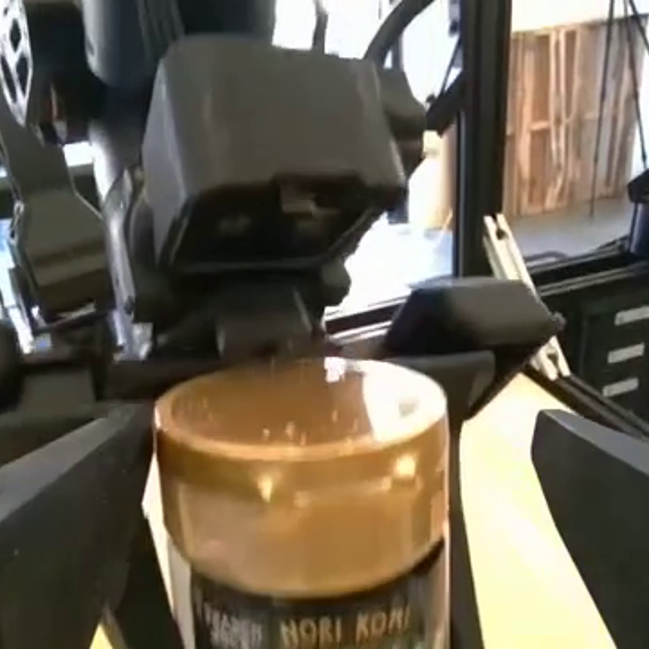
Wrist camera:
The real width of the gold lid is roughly 0.049 m.
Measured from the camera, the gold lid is 0.091 m away.
